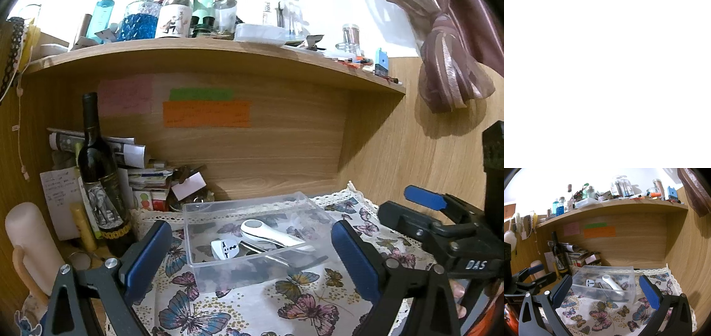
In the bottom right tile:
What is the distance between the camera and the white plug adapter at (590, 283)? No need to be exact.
Around 34 cm
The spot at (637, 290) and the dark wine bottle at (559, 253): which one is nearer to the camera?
The spot at (637, 290)
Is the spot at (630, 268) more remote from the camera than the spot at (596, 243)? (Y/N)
N
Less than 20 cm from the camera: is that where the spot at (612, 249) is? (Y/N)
N
